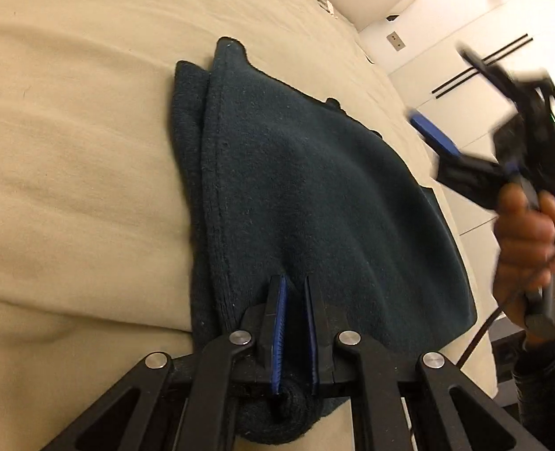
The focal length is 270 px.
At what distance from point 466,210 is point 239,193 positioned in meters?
1.598

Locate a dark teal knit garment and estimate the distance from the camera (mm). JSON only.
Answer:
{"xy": [314, 194], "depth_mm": 154}

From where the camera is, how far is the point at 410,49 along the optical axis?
1.671 m

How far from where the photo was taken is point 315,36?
20.74 inches

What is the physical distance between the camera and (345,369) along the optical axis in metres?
0.069

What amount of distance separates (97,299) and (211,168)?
0.079m

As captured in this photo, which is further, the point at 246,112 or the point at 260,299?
the point at 246,112

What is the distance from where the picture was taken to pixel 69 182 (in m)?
0.092

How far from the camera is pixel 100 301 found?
0.085 metres

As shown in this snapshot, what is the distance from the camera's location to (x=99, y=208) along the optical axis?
98 millimetres

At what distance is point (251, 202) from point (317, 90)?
0.924ft

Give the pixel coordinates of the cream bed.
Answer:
[58, 141]

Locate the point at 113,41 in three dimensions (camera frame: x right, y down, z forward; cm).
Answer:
(-11.7, -12.5, 13.2)

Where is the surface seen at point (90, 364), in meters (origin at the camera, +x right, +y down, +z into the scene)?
(-0.068, 0.050, 0.072)

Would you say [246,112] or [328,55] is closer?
[246,112]

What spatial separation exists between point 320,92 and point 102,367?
38.1 centimetres

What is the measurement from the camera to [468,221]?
127.2cm

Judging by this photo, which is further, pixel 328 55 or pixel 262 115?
pixel 328 55

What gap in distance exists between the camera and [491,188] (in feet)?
0.598
